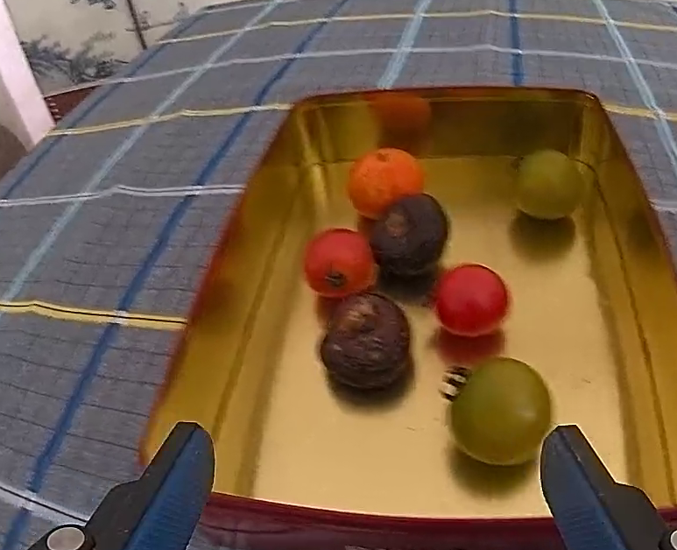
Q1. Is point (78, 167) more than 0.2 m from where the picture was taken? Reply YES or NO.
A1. YES

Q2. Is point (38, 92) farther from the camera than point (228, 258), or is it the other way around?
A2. point (38, 92)

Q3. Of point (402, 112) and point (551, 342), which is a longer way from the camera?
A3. point (402, 112)

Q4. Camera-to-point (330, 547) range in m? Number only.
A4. 0.150

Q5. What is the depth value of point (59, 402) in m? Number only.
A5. 0.235

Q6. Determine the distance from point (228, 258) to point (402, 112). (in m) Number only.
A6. 0.143

